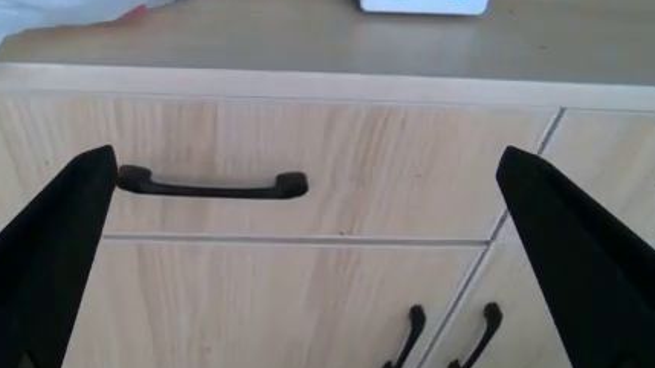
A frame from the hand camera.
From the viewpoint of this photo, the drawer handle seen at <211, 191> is 0.348 metres away.
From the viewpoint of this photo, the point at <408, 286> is 0.480 metres away.
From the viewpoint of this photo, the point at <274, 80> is 0.312 metres away.
